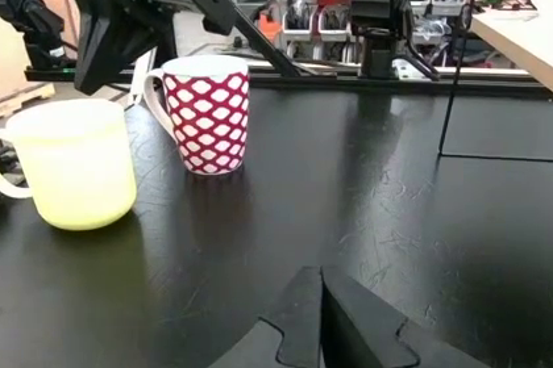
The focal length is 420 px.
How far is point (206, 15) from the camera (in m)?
0.28
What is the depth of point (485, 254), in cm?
33.4
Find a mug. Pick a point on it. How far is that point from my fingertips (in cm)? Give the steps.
Where the fingertips would meet: at (315, 282), depth ~ 10.9 cm
Mug: at (67, 134), depth ~ 31.1 cm
Forward = object depth - fingertip depth = 31.1 - 10.9 = 20.2 cm
Right of the fingertips ~ -16.3 cm
Down from the fingertips ~ -7.4 cm
Straight-line distance = sqrt(forward**2 + right**2 + down**2) = sqrt(20.2**2 + (-16.3)**2 + (-7.4)**2) = 27.0 cm
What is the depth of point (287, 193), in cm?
41.9
